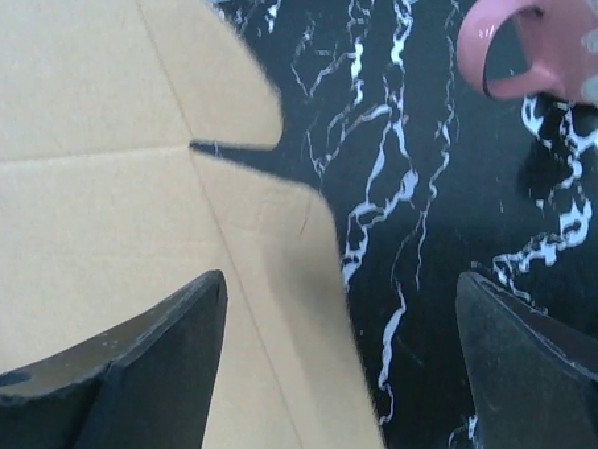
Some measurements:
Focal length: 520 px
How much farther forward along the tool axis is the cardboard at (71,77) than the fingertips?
2.2 inches
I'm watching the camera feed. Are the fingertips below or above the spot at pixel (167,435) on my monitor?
above
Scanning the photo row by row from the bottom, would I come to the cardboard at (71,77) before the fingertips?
no
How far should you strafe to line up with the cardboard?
3.3 inches to the left
